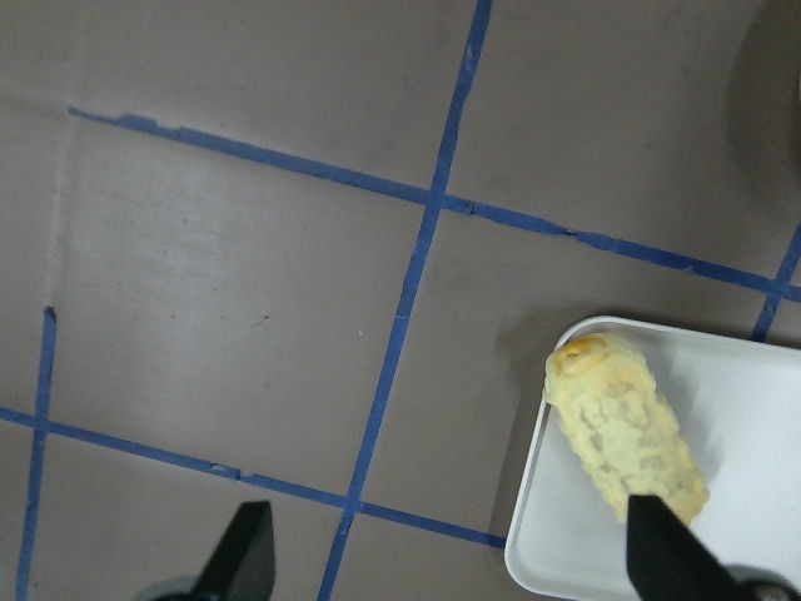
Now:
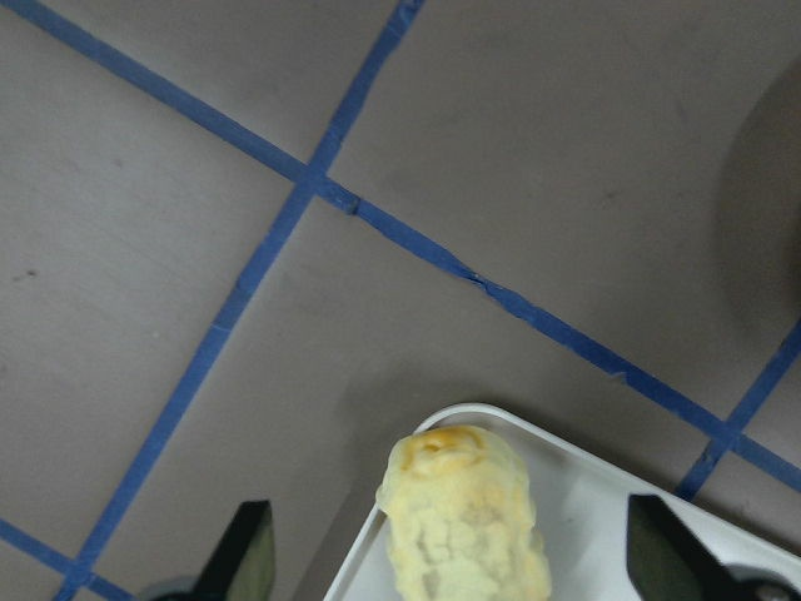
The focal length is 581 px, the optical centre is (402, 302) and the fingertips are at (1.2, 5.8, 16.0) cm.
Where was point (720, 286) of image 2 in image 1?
[746, 185]
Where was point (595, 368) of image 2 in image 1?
[670, 269]
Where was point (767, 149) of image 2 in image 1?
[756, 77]
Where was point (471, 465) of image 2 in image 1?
[603, 359]
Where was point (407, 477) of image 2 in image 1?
[562, 378]
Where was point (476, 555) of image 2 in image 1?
[623, 416]
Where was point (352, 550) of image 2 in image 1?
[534, 436]
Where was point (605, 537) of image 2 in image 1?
[707, 384]
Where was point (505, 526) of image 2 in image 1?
[636, 392]
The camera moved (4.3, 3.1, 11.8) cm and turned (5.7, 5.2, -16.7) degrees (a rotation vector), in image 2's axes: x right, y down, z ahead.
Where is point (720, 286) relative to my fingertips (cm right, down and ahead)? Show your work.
Same point in image 1: (746, 185)
Lens distortion: small
Corrected for the turn = (746, 185) rotated by (-5.7, -5.2, 16.7) degrees = (687, 338)
Parallax in y = 338 - 286 = 52 px
Pixels from centre = 338 - 302 = 36 px
Depth = (focal length * move down - pixels from centre * move ahead) / parallax = (581 * 3.1 - 36 * 11.8) / 52 = (1801.1 - 424.8) / 52 = 1376.3 / 52 = 26.5 cm
Right of the camera = (x - centre x) * depth / focal length = (720 - 402) * 26.5 / 581 = 14.5 cm
Down from the camera = (y - centre y) * depth / focal length = (286 - 302) * 26.5 / 581 = -0.7 cm
Offset = (right, down, depth) - fingertips = (14.5, -0.7, 26.5) - (1.2, 5.8, 16.0) = (13.3, -6.5, 10.5) cm
If I closed now, would that point be between the fingertips? no
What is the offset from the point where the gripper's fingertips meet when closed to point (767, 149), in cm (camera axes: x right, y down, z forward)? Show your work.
Same point in image 1: (756, 77)
Lens distortion: small
Corrected for the turn = (756, 77) rotated by (-5.7, -5.2, 16.7) degrees = (718, 244)
Parallax in y = 244 - 149 = 95 px
Pixels from centre = 244 - 302 = -58 px
Depth = (focal length * move down - pixels from centre * move ahead) / parallax = (581 * 3.1 - (-58) * 11.8) / 95 = (1801.1 - (-684.4)) / 95 = 2485.5 / 95 = 26.2 cm
Right of the camera = (x - centre x) * depth / focal length = (767 - 402) * 26.2 / 581 = 16.5 cm
Down from the camera = (y - centre y) * depth / focal length = (149 - 302) * 26.2 / 581 = -6.9 cm
Offset = (right, down, depth) - fingertips = (16.5, -6.9, 26.2) - (1.2, 5.8, 16.0) = (15.3, -12.7, 10.2) cm
If I closed now, would that point be between the fingertips? no
